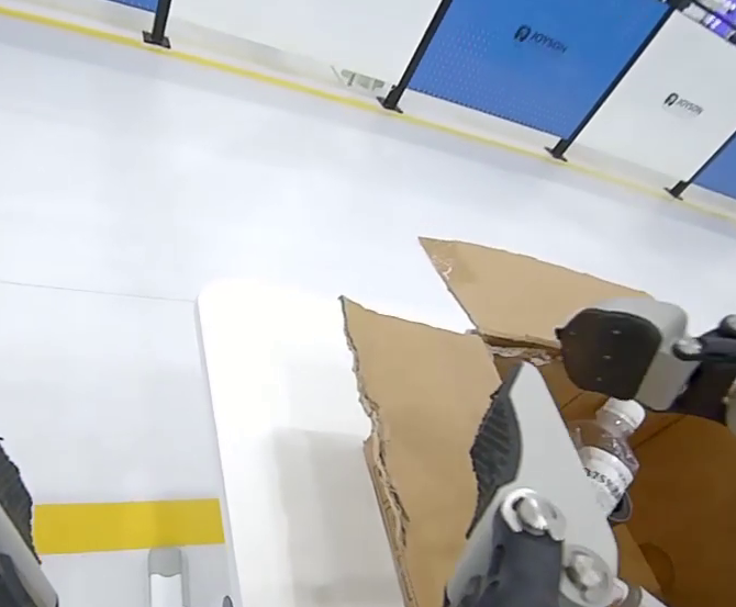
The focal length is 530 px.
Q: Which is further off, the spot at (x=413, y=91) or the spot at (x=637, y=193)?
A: The spot at (x=637, y=193)
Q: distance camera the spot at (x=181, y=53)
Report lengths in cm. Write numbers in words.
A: Two hundred sixty-two centimetres
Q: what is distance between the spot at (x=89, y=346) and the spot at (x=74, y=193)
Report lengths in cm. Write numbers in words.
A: Sixty-two centimetres
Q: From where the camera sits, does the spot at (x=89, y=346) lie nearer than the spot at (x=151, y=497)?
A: No
